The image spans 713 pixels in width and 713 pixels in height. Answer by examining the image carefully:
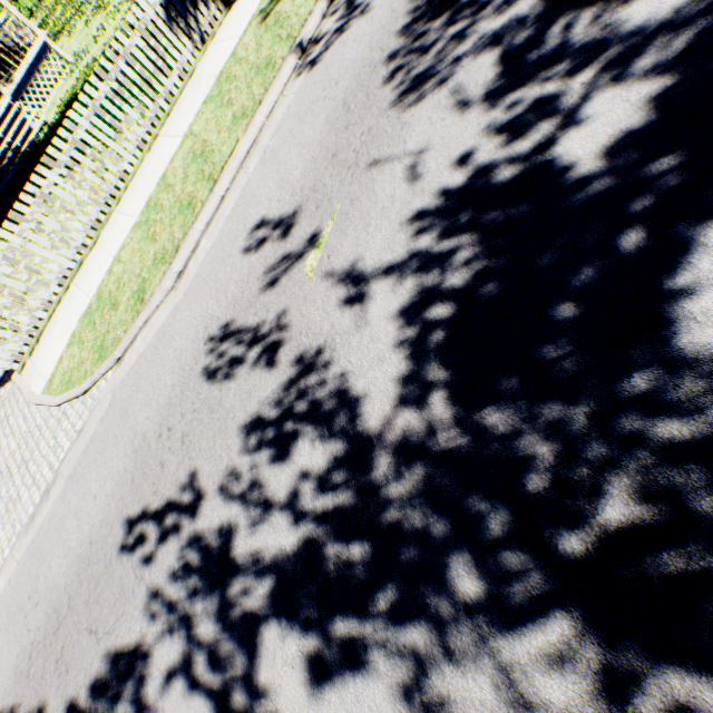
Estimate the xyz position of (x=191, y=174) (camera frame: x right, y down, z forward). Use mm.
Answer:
(-2812, -3096, 6059)

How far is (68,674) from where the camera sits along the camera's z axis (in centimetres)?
398

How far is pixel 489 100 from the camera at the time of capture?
3570 mm

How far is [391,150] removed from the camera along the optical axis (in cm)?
404

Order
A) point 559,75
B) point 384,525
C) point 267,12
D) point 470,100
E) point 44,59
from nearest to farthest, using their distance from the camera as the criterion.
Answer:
point 384,525, point 559,75, point 470,100, point 267,12, point 44,59

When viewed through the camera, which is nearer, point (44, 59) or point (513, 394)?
point (513, 394)

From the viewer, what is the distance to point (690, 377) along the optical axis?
2.18 m

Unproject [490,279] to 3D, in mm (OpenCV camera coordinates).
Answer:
(1127, -650, 2994)

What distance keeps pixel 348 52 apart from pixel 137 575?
23.7 feet

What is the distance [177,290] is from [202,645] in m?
4.41

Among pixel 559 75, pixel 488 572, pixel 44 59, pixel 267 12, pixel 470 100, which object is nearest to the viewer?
pixel 488 572

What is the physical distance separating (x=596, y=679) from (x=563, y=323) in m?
2.15

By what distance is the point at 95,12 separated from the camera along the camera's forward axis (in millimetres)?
15258

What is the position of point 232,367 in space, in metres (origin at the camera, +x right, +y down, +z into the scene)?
(-1.47, 0.13, 4.23)

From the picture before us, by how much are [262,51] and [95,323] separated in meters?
5.50

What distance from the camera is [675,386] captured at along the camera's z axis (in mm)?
2205

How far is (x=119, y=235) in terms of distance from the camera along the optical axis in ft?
22.1

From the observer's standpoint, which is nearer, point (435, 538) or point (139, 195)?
point (435, 538)

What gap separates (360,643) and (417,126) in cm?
490

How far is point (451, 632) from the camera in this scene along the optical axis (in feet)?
7.82

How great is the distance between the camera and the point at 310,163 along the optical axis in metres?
4.72

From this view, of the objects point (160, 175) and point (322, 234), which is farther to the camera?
point (160, 175)

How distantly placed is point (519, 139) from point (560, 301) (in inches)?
66.0
